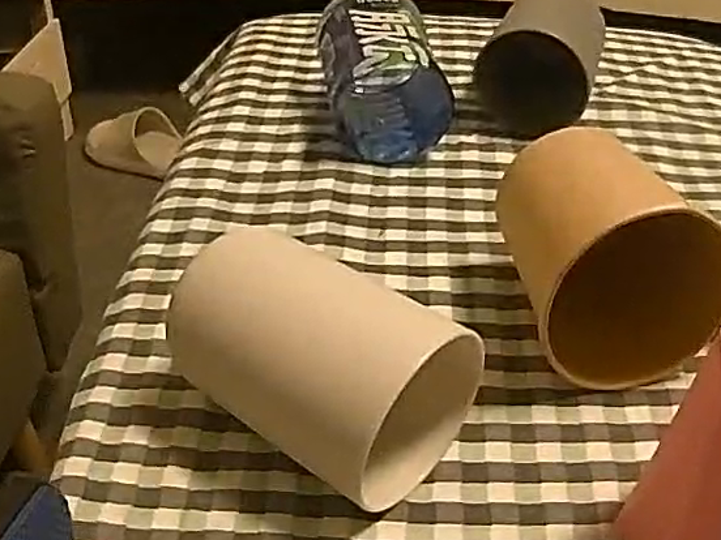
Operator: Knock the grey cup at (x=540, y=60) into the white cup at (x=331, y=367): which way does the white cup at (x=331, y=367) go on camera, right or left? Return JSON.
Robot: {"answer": "left"}
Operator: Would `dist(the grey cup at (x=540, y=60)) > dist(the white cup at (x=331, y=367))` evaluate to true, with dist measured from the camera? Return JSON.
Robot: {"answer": "yes"}
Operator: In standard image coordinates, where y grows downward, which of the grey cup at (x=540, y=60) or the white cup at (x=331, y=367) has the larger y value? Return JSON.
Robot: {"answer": "the white cup"}
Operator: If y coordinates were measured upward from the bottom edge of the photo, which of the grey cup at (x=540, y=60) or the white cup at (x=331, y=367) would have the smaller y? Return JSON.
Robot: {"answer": "the white cup"}
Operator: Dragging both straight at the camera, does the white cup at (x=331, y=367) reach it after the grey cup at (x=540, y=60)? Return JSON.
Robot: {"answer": "no"}
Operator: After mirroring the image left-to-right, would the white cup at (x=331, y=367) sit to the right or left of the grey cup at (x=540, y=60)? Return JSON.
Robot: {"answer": "right"}
